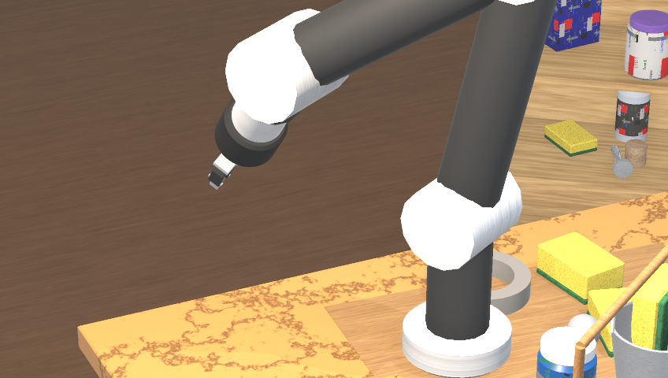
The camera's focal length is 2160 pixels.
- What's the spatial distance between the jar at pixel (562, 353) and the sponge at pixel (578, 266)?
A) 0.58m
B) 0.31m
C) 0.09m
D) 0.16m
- B)
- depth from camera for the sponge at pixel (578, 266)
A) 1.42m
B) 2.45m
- B)
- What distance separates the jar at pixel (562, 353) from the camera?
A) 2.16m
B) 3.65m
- A)
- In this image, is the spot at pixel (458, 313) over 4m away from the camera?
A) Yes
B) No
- B)
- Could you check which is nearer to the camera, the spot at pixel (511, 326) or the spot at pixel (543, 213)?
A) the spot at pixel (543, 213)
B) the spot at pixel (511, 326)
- B)
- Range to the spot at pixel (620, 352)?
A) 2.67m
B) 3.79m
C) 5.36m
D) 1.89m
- D)
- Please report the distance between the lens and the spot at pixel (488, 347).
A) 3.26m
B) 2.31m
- B)
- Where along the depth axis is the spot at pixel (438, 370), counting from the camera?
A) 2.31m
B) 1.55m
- A)
